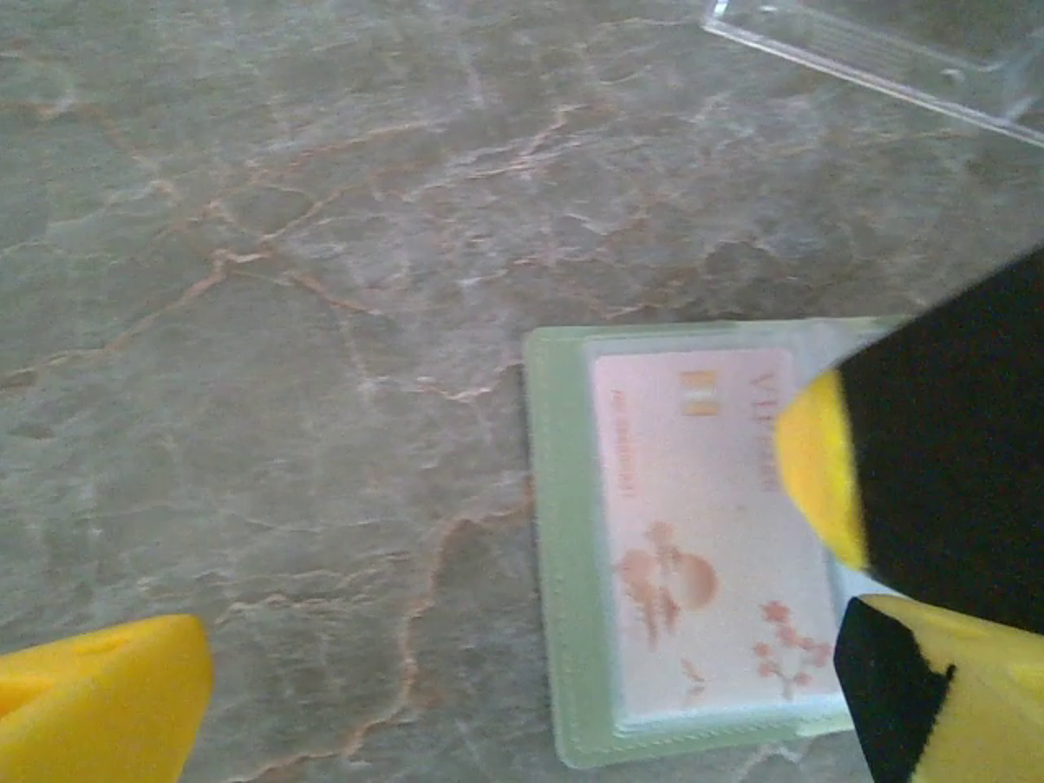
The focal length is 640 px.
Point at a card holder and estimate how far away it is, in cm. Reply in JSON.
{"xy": [694, 596], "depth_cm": 15.3}
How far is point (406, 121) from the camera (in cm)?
18.6
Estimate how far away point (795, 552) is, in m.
0.16
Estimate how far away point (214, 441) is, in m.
0.16
